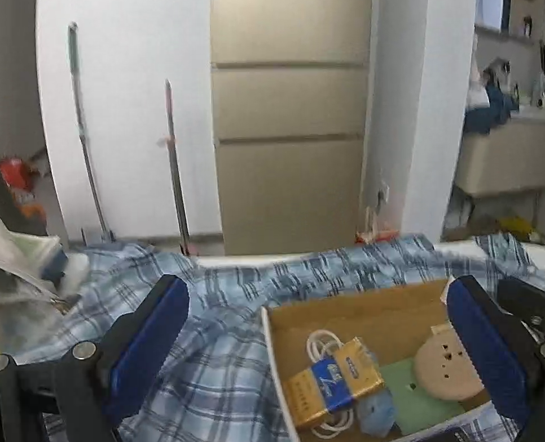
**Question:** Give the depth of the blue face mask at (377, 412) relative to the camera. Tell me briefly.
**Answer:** Somewhere near 9.8 in.

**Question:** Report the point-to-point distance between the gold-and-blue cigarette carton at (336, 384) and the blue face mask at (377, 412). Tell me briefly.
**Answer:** They're about 1.7 in apart.

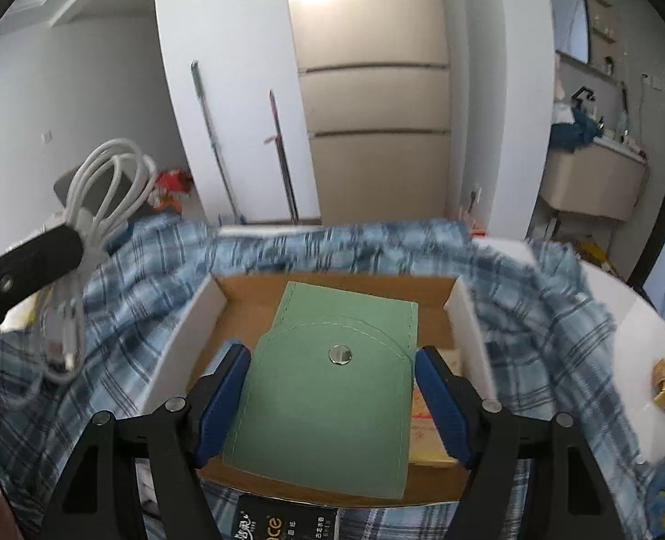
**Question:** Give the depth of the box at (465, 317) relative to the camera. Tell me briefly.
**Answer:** Somewhere near 8.1 in.

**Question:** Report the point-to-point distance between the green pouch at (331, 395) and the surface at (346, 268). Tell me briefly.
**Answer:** They're about 8.4 in apart.

